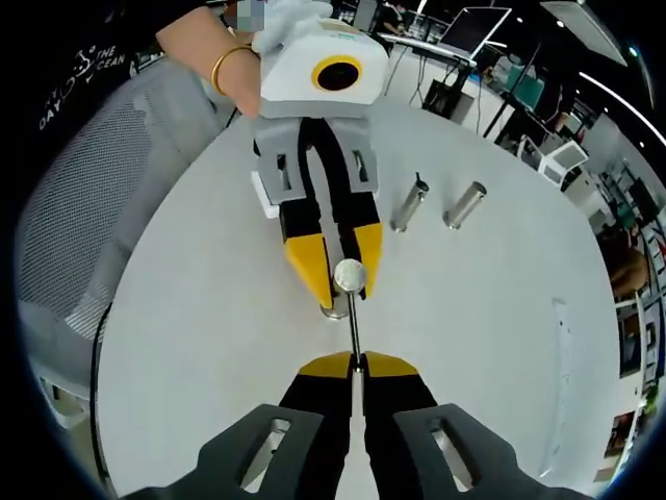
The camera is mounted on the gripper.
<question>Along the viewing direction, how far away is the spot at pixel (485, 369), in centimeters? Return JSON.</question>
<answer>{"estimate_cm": 16.5}</answer>
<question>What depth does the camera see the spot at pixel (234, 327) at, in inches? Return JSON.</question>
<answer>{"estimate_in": 5.9}</answer>
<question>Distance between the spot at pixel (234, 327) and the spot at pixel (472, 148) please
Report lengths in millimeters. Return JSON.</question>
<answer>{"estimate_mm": 513}</answer>
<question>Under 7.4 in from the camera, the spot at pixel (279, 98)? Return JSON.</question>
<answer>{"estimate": true}</answer>
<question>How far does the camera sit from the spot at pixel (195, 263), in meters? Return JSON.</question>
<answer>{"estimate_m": 0.167}</answer>
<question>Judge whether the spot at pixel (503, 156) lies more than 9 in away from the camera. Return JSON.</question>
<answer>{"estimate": true}</answer>
